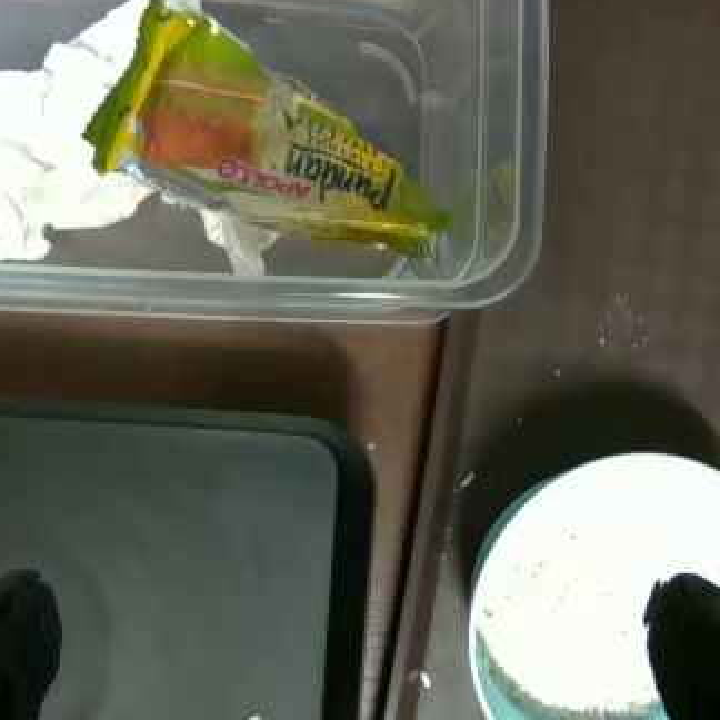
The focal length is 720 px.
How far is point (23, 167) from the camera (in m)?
0.243
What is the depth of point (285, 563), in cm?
28.0
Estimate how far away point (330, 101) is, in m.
0.289
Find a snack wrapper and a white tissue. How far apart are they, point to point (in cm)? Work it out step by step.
Snack wrapper: at (210, 125), depth ≈ 22.4 cm
White tissue: at (3, 178), depth ≈ 24.3 cm
Difference across the image ≈ 7.5 cm
Depth difference = 24.3 - 22.4 = 1.9 cm
Total distance = √(difference across the image² + depth difference²) = √(7.5² + 1.9²) = 7.7 cm
